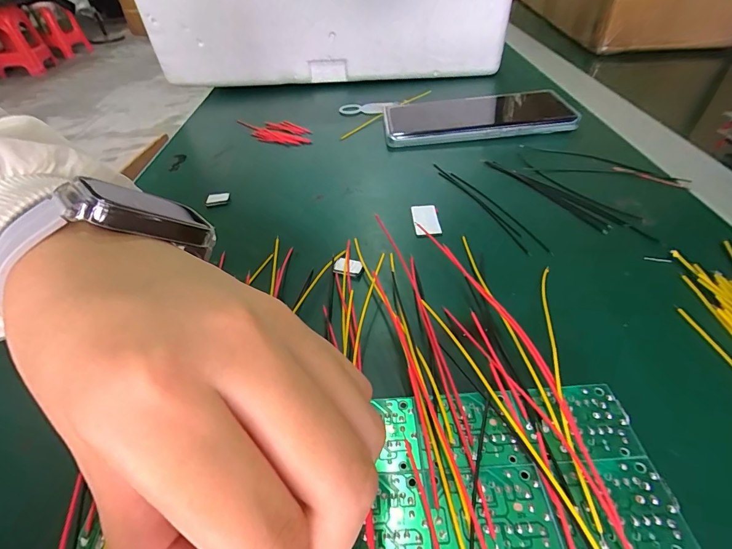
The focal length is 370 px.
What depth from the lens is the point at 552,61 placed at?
1.535ft

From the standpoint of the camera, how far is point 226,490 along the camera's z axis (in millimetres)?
70

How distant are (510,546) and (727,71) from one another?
65.7cm

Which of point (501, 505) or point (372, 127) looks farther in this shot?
point (372, 127)

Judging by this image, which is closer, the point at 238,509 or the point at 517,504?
the point at 238,509

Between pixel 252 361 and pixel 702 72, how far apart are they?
689mm

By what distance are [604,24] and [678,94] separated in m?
0.164

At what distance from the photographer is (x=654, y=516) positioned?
0.105 m

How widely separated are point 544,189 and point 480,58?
240 millimetres

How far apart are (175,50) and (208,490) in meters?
0.480

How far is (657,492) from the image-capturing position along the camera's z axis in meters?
0.109

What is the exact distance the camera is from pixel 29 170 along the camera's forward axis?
0.152 meters

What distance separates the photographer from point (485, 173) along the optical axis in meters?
0.276

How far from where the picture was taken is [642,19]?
1.556ft

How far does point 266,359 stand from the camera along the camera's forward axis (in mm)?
84

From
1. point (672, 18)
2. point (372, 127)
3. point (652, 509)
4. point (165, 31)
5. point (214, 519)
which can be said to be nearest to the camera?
point (214, 519)

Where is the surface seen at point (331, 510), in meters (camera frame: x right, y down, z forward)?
(-0.007, 0.051, 0.080)

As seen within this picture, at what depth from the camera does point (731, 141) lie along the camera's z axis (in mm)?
280

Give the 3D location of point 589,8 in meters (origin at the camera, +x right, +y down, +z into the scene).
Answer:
(0.365, -0.434, 0.608)

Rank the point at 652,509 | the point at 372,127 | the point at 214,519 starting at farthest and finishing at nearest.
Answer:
the point at 372,127 > the point at 652,509 > the point at 214,519

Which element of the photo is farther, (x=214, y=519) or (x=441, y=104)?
(x=441, y=104)

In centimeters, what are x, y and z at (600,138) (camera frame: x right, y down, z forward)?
(18.6, -10.8, 29.6)

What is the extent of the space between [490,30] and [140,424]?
462 millimetres
